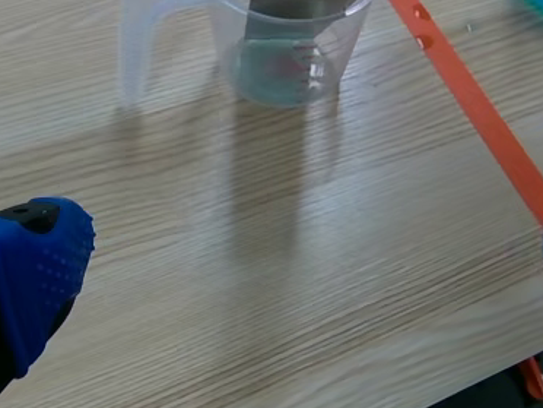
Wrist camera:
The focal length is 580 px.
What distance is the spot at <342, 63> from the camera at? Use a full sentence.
In this image, the depth of the spot at <342, 63> is roughly 320 mm.
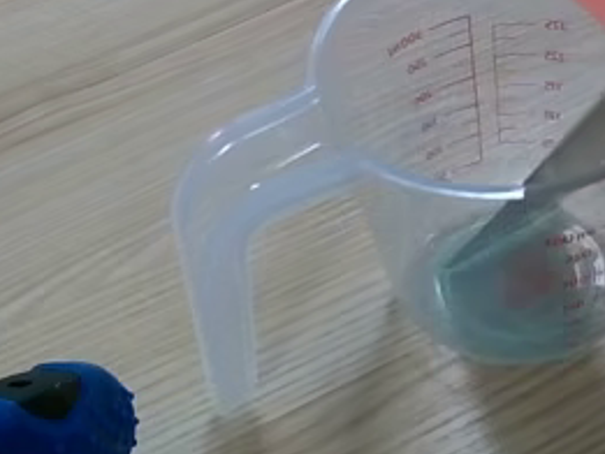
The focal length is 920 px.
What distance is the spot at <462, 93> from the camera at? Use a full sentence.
In this image, the depth of the spot at <462, 93> is roughly 269 mm.
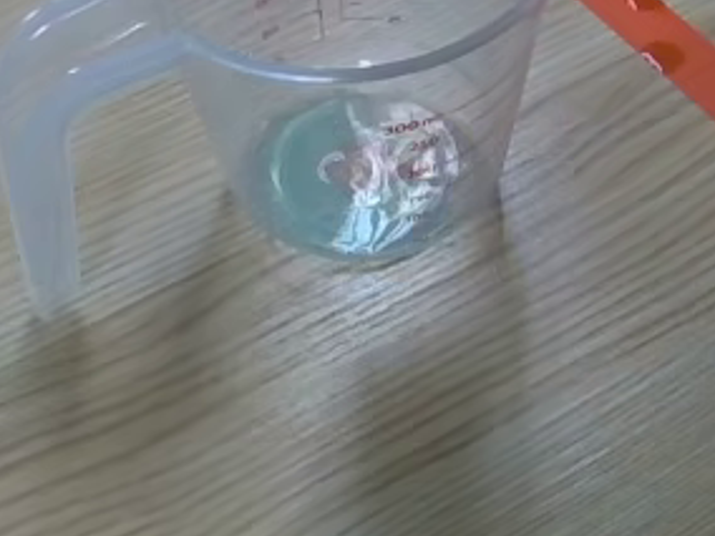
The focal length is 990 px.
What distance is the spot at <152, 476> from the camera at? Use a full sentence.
In this image, the depth of the spot at <152, 476> is roughly 240 mm.
